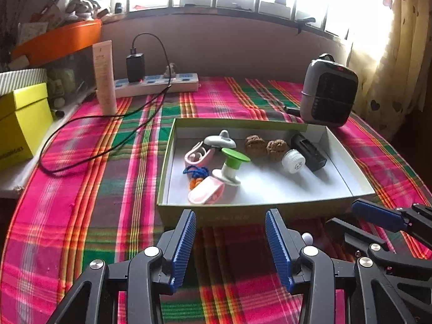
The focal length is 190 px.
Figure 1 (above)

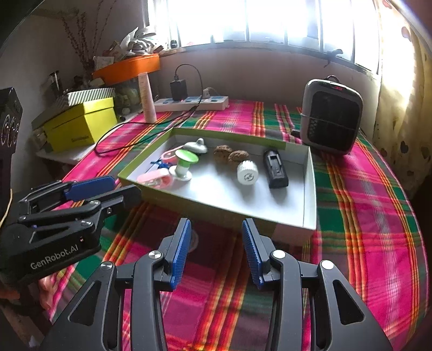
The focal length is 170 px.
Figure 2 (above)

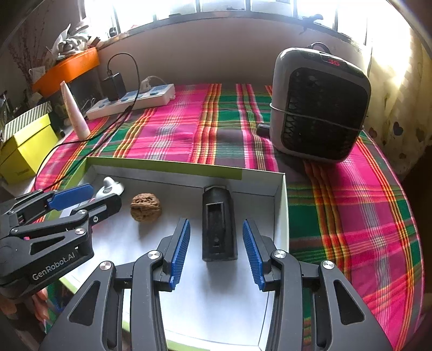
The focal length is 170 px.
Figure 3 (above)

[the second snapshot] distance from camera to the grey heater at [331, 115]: 21.7 centimetres
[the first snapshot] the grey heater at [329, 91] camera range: 30.8 centimetres
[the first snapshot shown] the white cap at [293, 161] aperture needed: 3.0 centimetres
